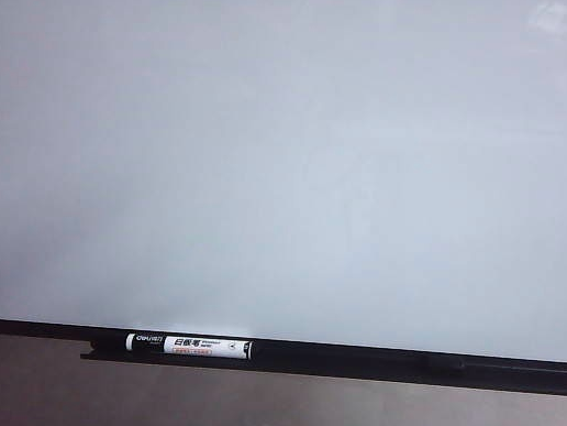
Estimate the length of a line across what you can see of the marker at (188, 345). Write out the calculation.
Physical size ~ 11.3 cm
Endpoints: (125, 341), (249, 349)
Size in the image = sqrt((249 - 125)**2 + (349 - 341)**2) = 124 px
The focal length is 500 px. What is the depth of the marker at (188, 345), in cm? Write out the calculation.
Distance = focal length * physical size / size in the image = 500 * 11.3 / 124 = 45.6 cm
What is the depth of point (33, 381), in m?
1.399
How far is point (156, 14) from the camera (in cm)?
33.7
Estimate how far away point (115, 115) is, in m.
0.374
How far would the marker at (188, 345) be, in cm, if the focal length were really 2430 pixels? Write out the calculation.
Distance = focal length * physical size / size in the image = 2430 * 11.3 / 124 = 221.4 cm
